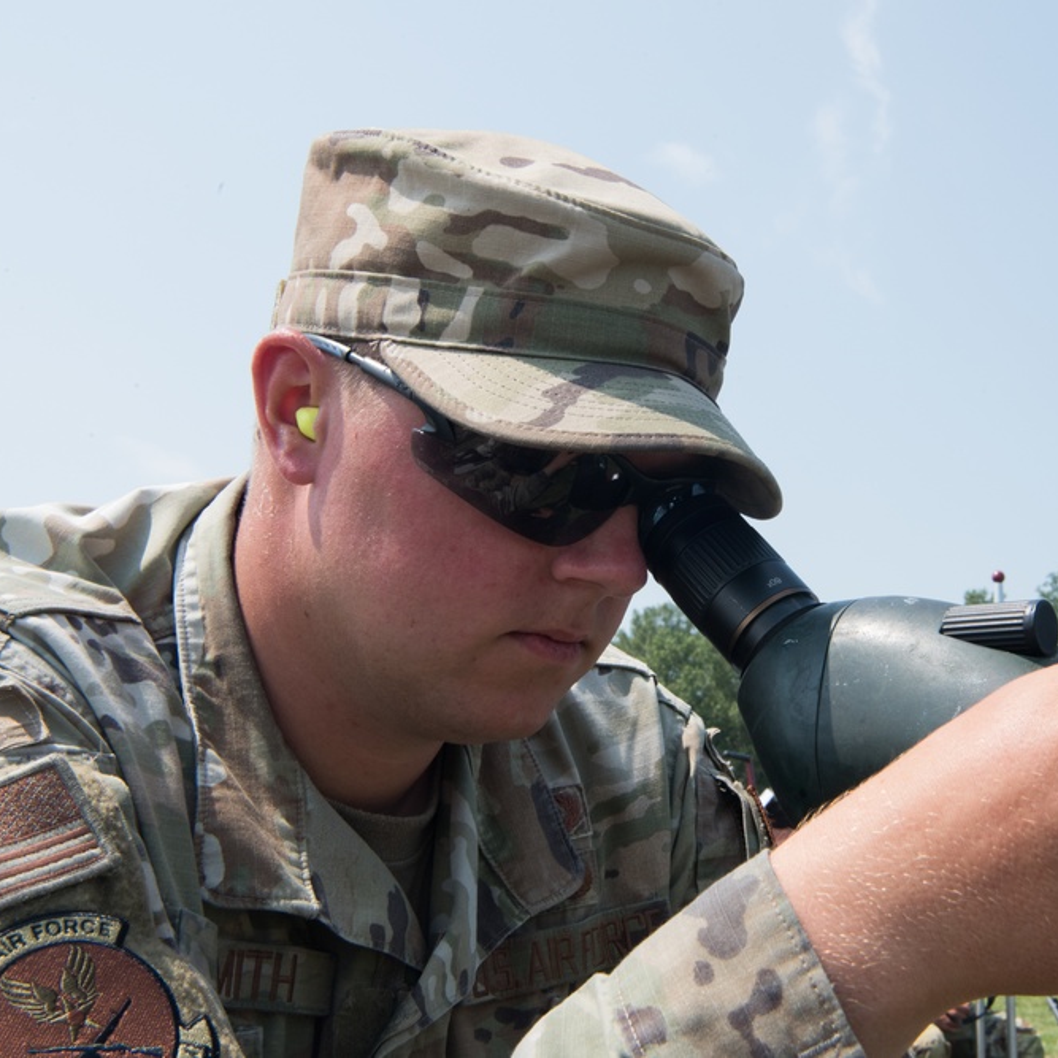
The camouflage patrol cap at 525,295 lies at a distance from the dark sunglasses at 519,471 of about 3.4 in.
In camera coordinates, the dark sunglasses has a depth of 35.9 in.
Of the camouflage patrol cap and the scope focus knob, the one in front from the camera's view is the scope focus knob.
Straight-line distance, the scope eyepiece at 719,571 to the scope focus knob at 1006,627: 6.0 in.
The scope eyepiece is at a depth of 36.7 in.
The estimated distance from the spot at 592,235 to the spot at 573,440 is 4.3 in.
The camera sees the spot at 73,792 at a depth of 32.7 in.
